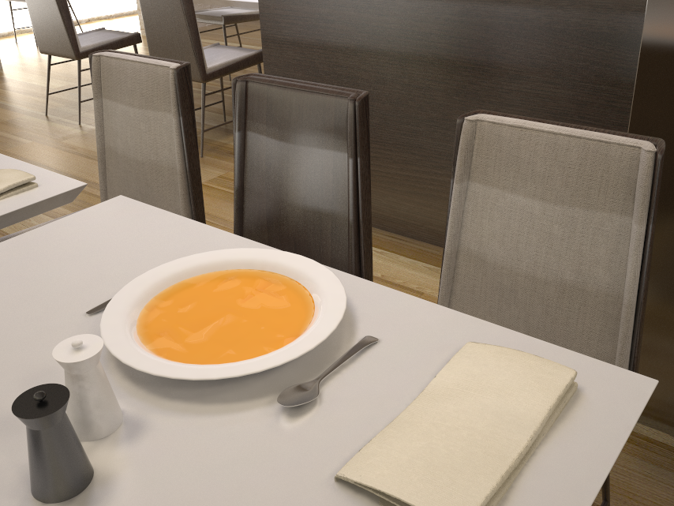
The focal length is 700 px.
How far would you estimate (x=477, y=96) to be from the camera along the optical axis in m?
2.40

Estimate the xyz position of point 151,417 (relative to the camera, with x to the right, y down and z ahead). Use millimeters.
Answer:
(-206, 182, 792)

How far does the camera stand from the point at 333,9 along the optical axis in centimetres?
264

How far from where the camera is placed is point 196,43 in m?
3.56

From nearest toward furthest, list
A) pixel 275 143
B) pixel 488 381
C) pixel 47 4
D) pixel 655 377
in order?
pixel 488 381 < pixel 275 143 < pixel 655 377 < pixel 47 4

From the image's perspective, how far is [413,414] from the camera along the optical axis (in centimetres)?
77

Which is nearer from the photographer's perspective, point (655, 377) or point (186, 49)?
point (655, 377)

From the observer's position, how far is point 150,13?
3640 millimetres

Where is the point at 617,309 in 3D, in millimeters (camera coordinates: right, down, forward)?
(488, 97, 1212)

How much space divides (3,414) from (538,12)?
1932 mm

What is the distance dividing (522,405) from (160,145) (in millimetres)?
1359

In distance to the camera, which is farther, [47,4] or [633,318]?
[47,4]

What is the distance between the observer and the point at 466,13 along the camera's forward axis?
2.31 meters

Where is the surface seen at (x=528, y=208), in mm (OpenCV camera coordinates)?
(343, -81, 1244)

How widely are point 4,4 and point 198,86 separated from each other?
138 inches

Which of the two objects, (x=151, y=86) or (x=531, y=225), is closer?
(x=531, y=225)

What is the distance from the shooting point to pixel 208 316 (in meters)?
0.93

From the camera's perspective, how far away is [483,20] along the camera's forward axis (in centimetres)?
228

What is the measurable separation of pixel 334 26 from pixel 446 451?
88.2 inches

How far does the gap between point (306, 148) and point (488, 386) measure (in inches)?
34.2

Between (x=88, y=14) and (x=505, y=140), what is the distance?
7.99m

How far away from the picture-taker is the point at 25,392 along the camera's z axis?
678 mm

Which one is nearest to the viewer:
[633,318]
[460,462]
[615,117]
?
[460,462]
